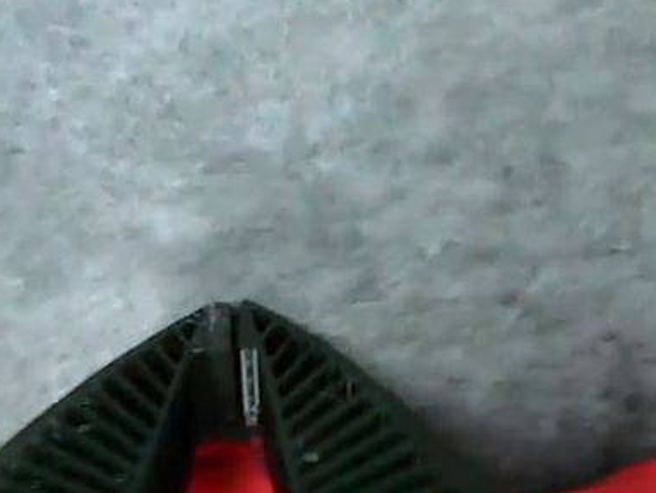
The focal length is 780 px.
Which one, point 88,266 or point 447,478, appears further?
point 88,266

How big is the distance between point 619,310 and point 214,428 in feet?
0.242

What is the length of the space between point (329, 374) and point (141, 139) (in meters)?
0.050

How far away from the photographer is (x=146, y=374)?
0.361ft

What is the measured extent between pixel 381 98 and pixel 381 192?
0.016m

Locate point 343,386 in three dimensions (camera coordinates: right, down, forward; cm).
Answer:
(0.2, 1.9, 10.9)

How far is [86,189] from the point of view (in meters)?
0.126

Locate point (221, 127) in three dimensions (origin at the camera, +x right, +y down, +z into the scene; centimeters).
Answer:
(-1.8, -2.0, 13.0)

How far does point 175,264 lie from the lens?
131 mm

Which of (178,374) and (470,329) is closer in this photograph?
(178,374)

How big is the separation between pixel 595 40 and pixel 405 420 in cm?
7.6

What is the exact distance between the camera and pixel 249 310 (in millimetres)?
127

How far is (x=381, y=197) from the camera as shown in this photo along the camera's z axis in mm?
136

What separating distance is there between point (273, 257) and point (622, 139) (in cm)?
6.4

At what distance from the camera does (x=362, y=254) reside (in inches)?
5.37

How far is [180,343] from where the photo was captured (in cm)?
11.9

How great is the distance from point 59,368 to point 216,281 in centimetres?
3.0

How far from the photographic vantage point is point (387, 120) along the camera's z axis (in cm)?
13.4

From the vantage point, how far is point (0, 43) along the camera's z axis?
0.122 metres

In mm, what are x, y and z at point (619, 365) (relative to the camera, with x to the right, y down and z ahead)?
(51, 21, 145)
